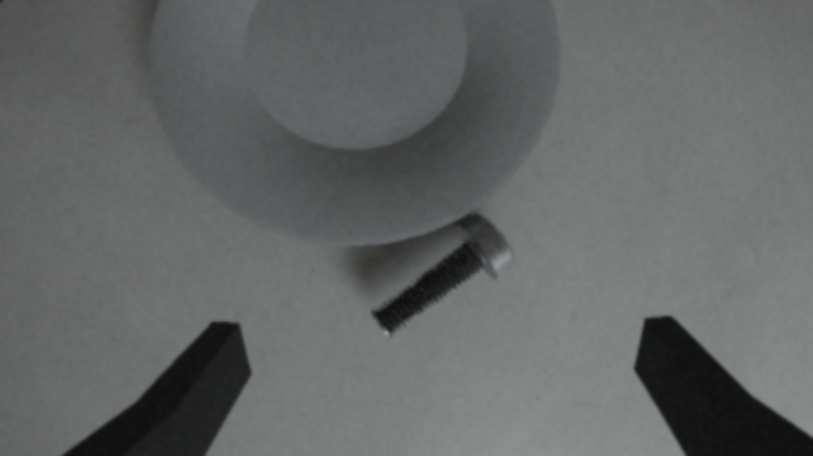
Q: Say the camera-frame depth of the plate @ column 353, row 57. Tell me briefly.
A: I'd say 15.0 centimeters.
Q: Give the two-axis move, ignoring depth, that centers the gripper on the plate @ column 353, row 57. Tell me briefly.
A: Correction is 3.1 centimeters to the left and 6.3 centimeters up.
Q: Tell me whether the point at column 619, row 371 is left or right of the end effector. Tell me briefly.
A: Right, as far as I can tell.
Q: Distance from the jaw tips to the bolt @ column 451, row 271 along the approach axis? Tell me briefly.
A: Estimated 6.0 centimeters.
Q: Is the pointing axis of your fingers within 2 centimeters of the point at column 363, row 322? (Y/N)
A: N
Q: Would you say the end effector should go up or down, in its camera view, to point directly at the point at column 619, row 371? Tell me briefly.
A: Down from the camera's view.
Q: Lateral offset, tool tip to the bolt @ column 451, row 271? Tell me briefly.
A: About 0.3 centimeters to the right.
